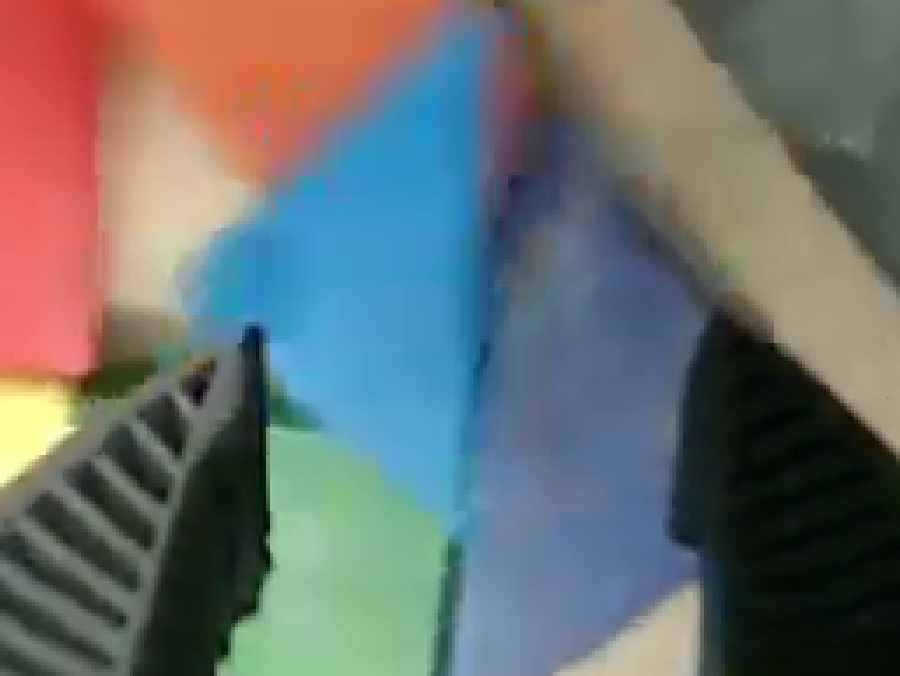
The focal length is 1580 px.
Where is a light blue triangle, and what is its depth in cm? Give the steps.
Pixel: (362, 260)
Endpoints: (222, 234), (489, 268)
Size in pixels = √((489 - 222)² + (268 - 234)²) = 269 px
True size ≈ 2.4 cm
Depth = focal length · true size / size in pixels = 1580 · 2.4 / 269 = 14.1 cm
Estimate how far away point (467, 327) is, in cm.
14.3
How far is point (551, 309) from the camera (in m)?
0.14
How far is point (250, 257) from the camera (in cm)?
14.1
